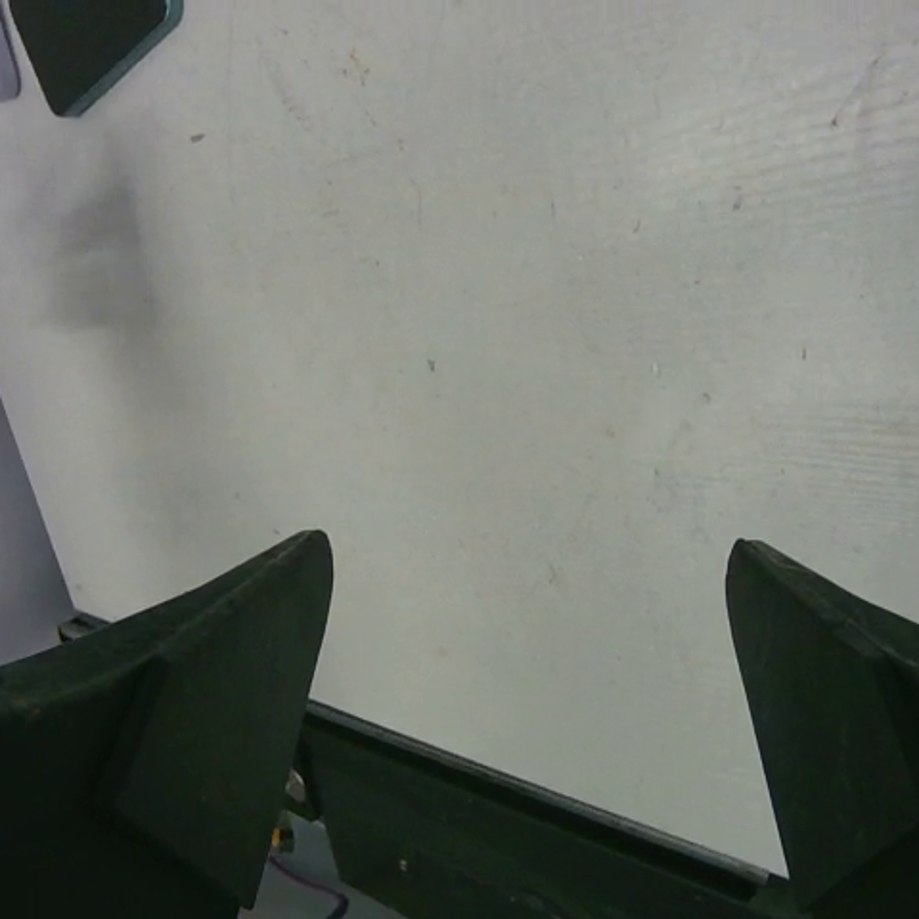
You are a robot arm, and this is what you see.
Question: from the fingertips, is the teal-cased phone at (98,39) under 500mm away
(A) Yes (B) No
Answer: A

